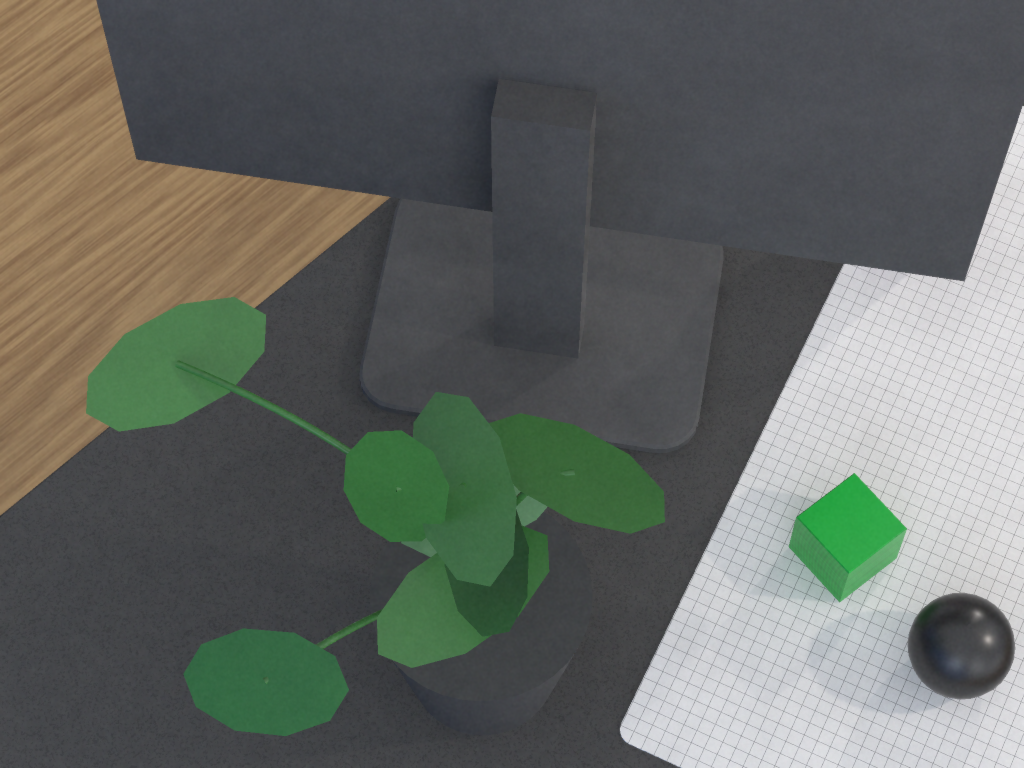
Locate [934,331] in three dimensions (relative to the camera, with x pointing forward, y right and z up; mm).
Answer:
(1620, 275, 34)

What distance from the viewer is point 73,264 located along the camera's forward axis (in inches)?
94.21

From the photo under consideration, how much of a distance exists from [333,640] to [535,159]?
11.57 inches

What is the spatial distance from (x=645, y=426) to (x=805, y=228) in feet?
0.615

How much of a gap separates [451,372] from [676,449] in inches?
6.00

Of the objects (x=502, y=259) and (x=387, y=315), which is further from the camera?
(x=387, y=315)

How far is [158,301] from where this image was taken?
237.5 centimetres

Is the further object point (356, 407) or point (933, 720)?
point (356, 407)

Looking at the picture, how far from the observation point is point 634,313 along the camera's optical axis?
161.6 cm

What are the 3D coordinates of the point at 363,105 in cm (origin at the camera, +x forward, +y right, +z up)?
(142.6, -8.5, 16.0)

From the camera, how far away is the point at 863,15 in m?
1.270

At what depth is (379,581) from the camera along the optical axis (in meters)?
1.419

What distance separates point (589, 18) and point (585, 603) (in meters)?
0.333

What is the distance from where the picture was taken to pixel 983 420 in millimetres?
1591

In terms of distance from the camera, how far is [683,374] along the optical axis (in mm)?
1596

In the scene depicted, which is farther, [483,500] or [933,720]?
[933,720]

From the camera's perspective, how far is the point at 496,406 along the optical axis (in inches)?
62.41
